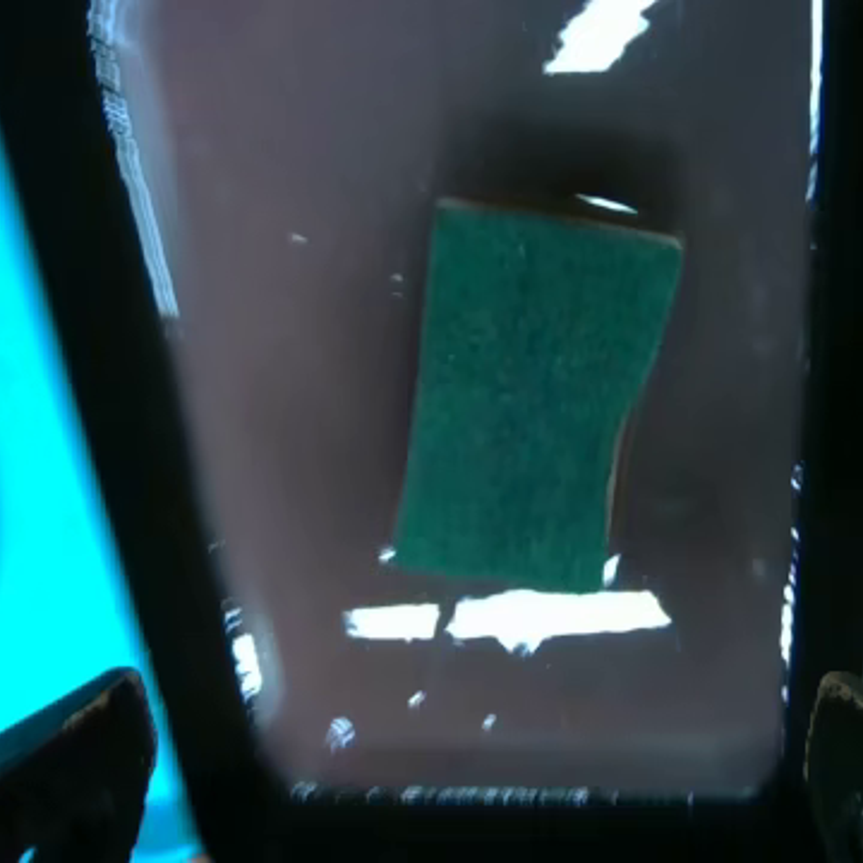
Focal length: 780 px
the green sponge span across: 2.0 inches
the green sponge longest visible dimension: 3.7 inches
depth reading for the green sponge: 7.0 inches
